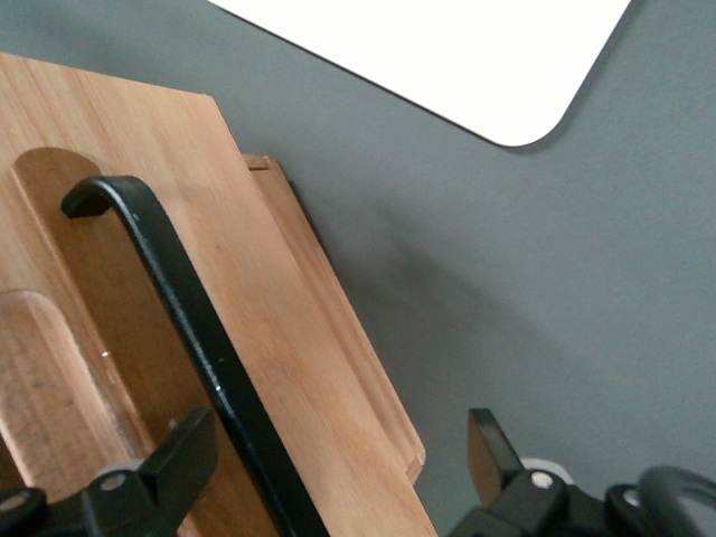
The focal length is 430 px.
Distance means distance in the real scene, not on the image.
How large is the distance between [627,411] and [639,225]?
148 millimetres

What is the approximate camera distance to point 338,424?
8.35 inches

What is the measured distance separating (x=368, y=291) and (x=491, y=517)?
13.66 inches

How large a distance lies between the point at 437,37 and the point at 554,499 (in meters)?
0.341

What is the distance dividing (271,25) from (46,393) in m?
0.384

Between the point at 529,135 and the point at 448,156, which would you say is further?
the point at 448,156

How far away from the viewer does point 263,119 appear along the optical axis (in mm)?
432

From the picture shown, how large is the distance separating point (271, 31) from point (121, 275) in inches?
13.35

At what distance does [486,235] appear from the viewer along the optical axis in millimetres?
358

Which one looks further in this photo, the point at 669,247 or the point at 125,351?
the point at 669,247

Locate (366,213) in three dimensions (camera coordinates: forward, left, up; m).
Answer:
(0.403, -0.003, 0.052)

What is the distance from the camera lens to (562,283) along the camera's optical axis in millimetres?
340

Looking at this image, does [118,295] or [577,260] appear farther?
[577,260]

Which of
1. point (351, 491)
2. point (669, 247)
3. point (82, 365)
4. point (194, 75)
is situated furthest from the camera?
point (194, 75)

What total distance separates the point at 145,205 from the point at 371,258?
28.1cm

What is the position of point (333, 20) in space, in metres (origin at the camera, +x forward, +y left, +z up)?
(0.374, 0.026, 0.217)

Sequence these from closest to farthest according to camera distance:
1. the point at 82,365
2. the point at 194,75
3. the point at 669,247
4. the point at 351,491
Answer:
the point at 82,365 < the point at 351,491 < the point at 669,247 < the point at 194,75

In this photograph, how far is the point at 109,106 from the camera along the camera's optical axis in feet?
0.604

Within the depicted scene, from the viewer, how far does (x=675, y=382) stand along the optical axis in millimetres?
319

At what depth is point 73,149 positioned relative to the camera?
16.4cm

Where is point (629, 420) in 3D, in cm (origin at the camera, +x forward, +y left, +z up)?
(34.0, -21.2, -12.1)

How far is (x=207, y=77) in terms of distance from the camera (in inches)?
17.81

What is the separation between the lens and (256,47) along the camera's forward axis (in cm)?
41.7
